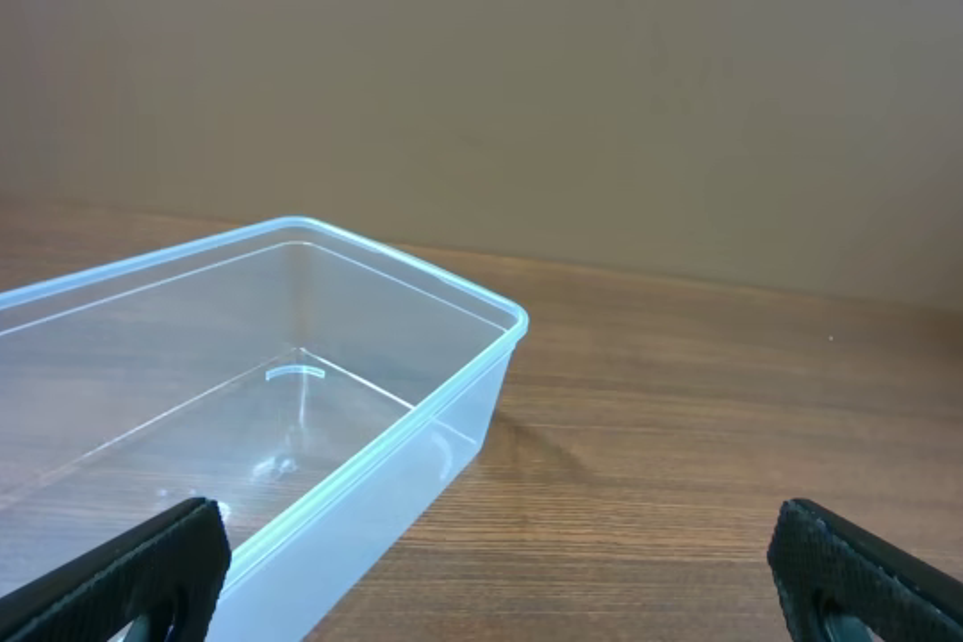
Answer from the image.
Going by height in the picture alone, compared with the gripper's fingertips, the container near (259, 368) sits higher.
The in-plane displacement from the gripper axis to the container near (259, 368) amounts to 16.6 centimeters left and 12.7 centimeters down.
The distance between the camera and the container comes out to 39.1 centimeters.
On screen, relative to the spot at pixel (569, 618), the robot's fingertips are higher.
